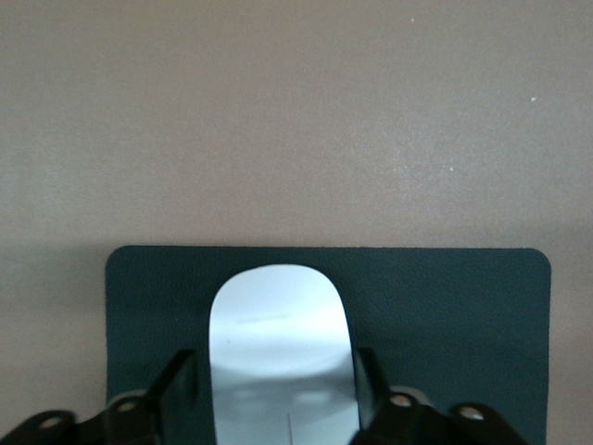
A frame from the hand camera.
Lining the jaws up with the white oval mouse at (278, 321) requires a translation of 0.2 cm to the right and 2.4 cm up.
